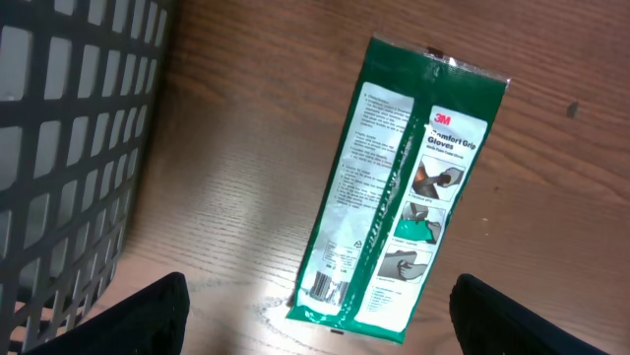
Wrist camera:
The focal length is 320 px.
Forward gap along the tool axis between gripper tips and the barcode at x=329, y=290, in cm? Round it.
18
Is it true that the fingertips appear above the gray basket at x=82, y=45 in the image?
no
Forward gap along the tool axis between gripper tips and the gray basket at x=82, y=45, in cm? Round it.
9
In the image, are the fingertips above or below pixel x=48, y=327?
above
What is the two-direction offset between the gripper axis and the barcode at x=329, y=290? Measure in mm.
right 13 / down 185
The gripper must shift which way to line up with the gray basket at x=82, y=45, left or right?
left
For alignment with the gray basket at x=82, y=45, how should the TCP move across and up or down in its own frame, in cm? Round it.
left 11 / up 6
